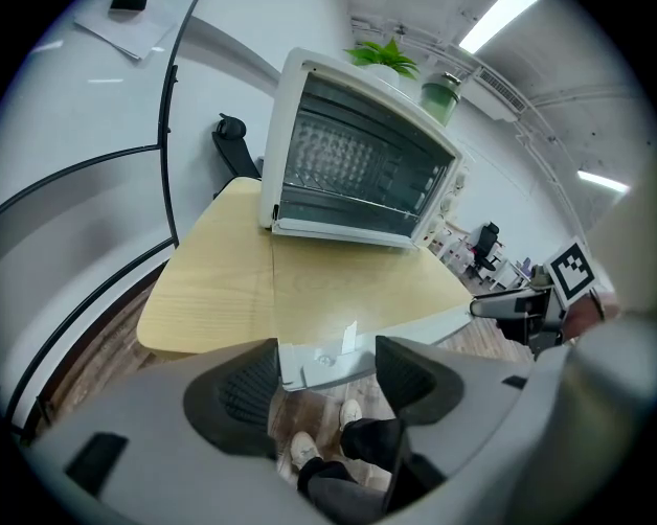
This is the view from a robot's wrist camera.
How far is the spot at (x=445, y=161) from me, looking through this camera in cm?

25.9 centimetres

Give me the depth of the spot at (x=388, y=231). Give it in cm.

33.8 centimetres

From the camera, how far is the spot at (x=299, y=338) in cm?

15.0 centimetres

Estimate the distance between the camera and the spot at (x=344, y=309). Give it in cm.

19.5 centimetres

